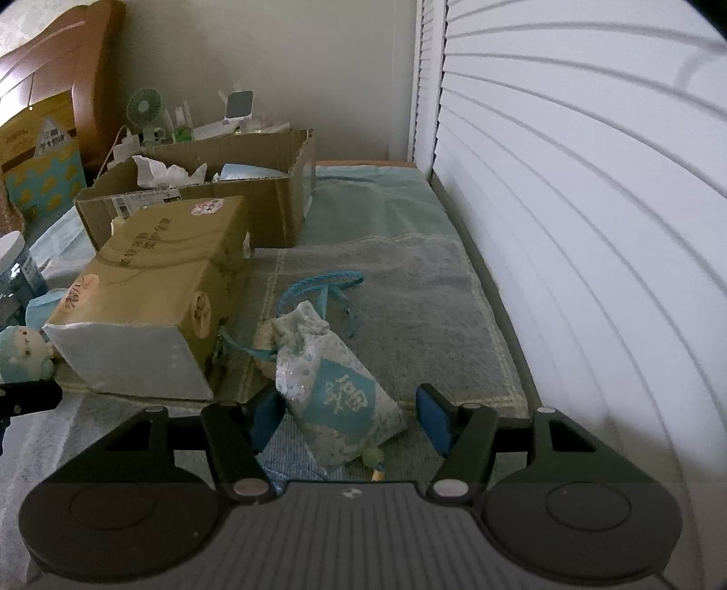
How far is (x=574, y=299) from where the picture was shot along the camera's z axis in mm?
144

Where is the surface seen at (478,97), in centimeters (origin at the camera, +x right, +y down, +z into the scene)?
(11.7, -19.9, 25.3)

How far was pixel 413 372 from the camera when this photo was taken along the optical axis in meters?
0.178

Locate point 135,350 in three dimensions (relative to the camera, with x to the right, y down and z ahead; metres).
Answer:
(-0.102, 0.018, 0.136)

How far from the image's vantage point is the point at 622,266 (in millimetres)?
106

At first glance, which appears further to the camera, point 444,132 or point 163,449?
point 444,132

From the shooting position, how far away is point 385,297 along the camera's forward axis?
0.712 feet

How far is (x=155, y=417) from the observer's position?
3.08 inches

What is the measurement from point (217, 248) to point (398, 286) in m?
0.118

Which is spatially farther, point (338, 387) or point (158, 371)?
point (158, 371)

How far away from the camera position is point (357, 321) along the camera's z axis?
0.203m

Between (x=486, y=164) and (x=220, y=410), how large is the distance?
27.2cm

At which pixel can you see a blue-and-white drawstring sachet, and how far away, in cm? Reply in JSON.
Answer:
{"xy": [338, 395], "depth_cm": 12.2}

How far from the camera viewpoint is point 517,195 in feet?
0.672

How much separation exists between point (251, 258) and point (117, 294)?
13.0 cm

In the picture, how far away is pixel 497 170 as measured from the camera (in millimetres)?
235

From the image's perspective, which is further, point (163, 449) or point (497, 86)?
point (497, 86)

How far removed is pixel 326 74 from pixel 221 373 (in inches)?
34.90
